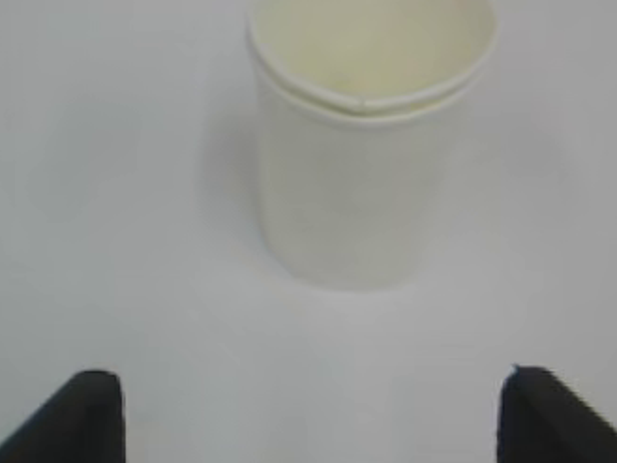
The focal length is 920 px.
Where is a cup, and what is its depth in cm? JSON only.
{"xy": [372, 38], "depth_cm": 28.8}
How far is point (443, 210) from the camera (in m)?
0.318
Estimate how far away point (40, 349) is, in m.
0.268
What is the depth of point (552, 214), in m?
0.319
